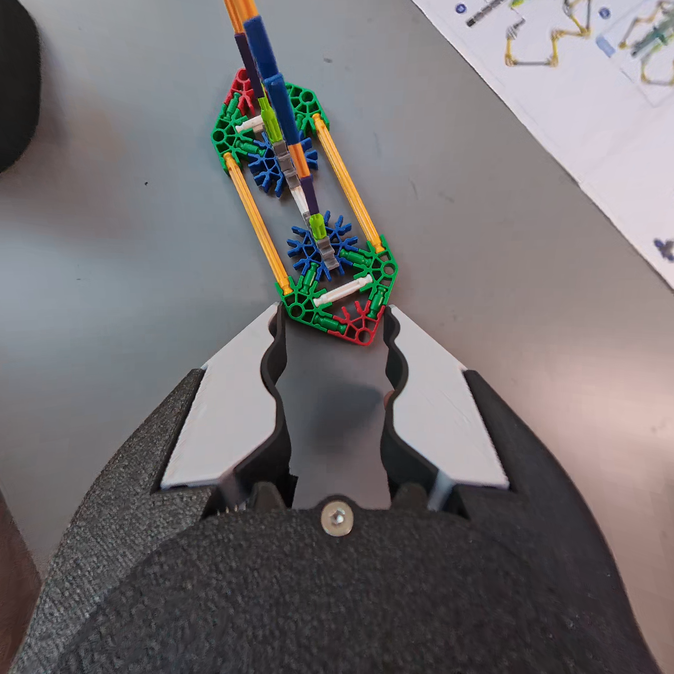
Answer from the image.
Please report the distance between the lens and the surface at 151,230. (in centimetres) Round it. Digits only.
16

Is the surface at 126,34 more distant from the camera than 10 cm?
yes

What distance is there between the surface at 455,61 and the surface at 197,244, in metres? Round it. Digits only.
0.19

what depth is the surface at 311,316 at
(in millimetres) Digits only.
154

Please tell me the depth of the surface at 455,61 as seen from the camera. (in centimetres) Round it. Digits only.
17

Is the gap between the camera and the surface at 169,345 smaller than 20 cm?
yes

